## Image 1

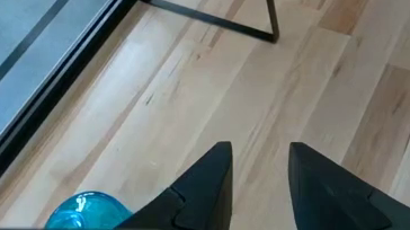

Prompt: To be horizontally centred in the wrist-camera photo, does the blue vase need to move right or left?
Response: right

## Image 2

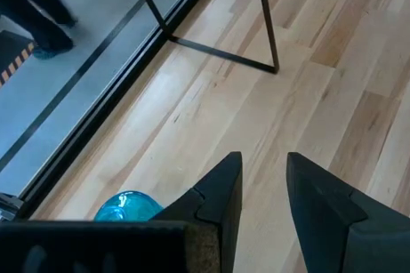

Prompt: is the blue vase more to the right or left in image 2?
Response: left

